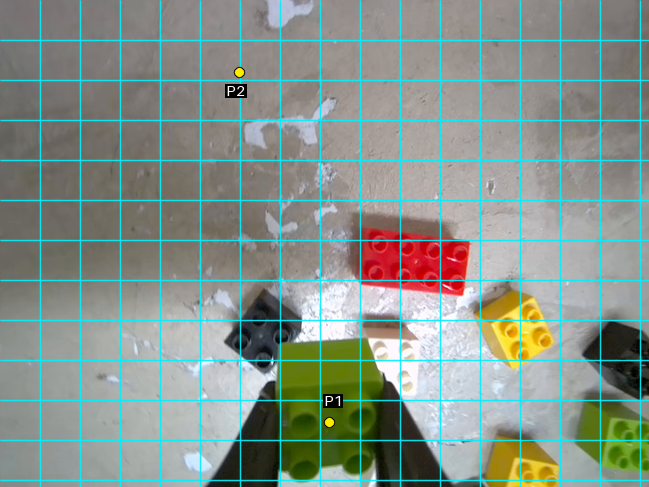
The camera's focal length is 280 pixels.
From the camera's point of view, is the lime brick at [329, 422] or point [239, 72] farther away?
Point [239, 72].

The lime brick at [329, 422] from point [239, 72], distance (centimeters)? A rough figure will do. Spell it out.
Eighteen centimetres.

